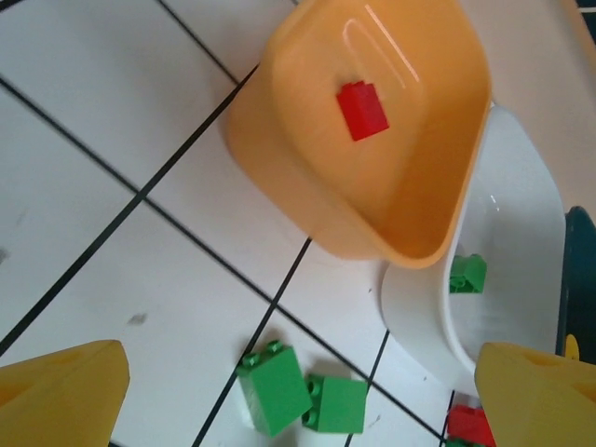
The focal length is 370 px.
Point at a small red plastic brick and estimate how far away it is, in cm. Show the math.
Position in the image: (358, 101)
Edges: (352, 82), (371, 134)
Size in the image = √((371 - 352)² + (134 - 82)²) = 55 px
Actual size ≈ 4.2 cm
Distance from the camera = focal length · actual size / size in the image = 370 · 4.2 / 55 = 28.3 cm
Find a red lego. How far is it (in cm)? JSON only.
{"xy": [467, 423], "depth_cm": 29.8}
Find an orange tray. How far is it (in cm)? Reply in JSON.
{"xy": [379, 196], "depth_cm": 29.8}
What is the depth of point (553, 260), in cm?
35.3
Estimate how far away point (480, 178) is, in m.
0.394
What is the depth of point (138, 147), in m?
0.194
